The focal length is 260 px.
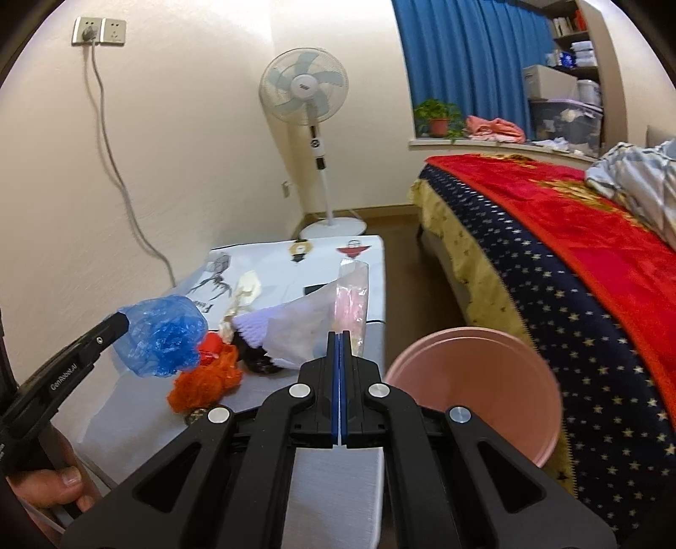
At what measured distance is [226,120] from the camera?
76.0 centimetres

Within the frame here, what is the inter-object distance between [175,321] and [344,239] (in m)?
0.495

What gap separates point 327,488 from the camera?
194 mm

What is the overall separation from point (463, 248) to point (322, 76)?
1.064 m

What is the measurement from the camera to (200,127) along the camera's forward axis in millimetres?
619

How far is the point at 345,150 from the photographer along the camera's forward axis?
1.461m

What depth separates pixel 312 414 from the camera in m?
0.072

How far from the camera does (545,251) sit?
11.36 inches

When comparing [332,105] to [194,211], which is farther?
[332,105]

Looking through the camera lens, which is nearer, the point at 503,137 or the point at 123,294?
the point at 123,294

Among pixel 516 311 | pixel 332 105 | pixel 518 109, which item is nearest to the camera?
pixel 516 311

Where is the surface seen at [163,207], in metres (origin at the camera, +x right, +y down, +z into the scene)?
(-0.417, -0.168, 0.506)

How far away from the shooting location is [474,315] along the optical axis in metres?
0.494

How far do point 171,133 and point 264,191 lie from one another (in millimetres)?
624

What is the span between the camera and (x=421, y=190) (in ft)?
3.568

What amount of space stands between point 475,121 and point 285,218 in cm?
160.9

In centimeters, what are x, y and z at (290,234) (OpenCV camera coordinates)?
(-26.5, -24.4, 144.0)

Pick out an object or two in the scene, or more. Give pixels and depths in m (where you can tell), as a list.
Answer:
- pink bucket [473,380]: 0.370 m
- bed [571,254]
- fan [309,106]: 1.115 m
- clear plastic bag [351,302]
